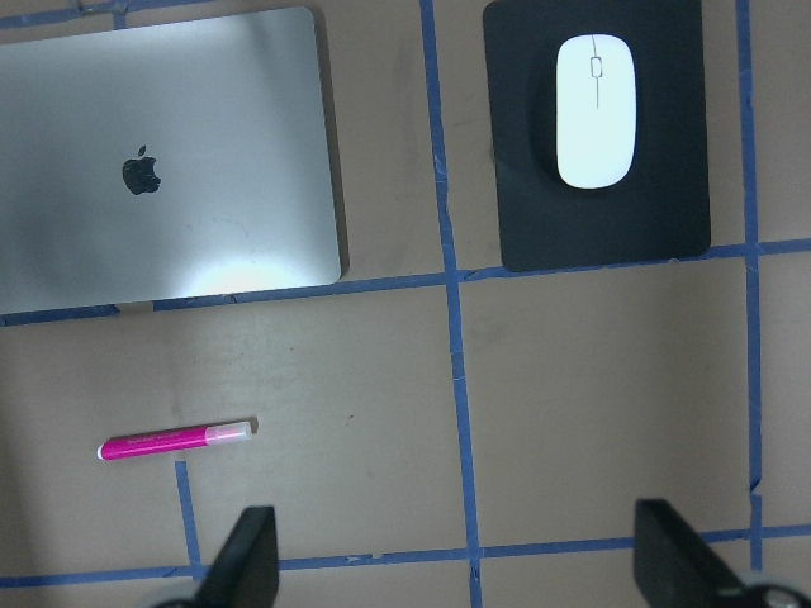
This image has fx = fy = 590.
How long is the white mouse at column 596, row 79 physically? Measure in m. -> 0.112
